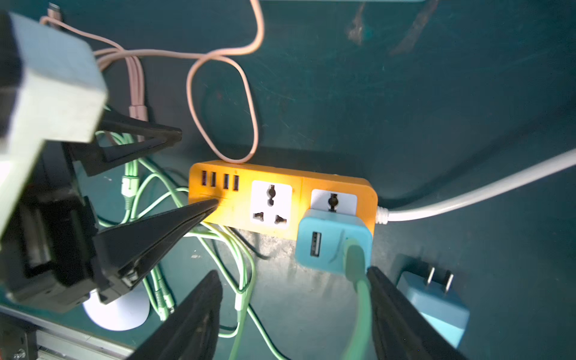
What's the range from the camera to the orange power strip seen at 242,202?
Along the camera's viewing axis, the orange power strip seen at 242,202 is 172 mm out.
the depth at point 368,68?
From the viewpoint of this photo, point 368,68 is 171 mm away.
which of point 79,45 and point 169,133 does the camera see from farther away
Between point 79,45 and point 169,133, the more distant from the lens is point 169,133.
Point 127,20 closer than 540 mm to the lens? Write 1 for yes and 0 for no.
1
For the log: distance between point 79,45 and the orange power strip seen at 242,202?
As the crow flies, point 79,45 to the orange power strip seen at 242,202 is 125 mm.
In this photo, does point 151,147 lie less than 300 mm from the point the shot was taken from? Write 1 for yes and 0 for no.
1
Give the 3D distance separating point 169,133 and point 47,323.
The distance of point 169,133 from point 47,323 is about 364 mm.
what depth is point 284,149 at
The z-distance from the camera to point 284,149 is 193 mm.
